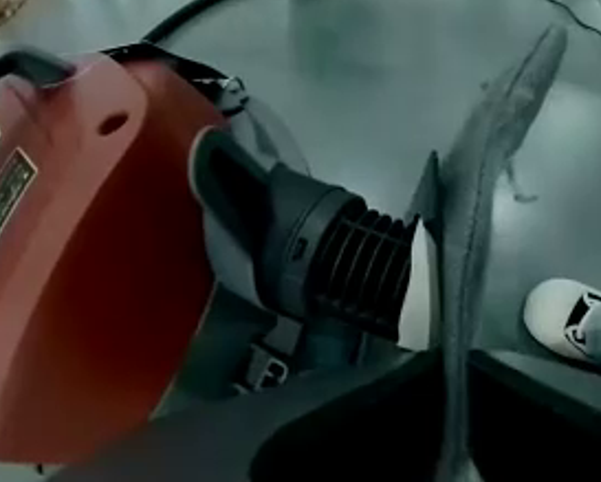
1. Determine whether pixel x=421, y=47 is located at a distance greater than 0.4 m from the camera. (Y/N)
Y.
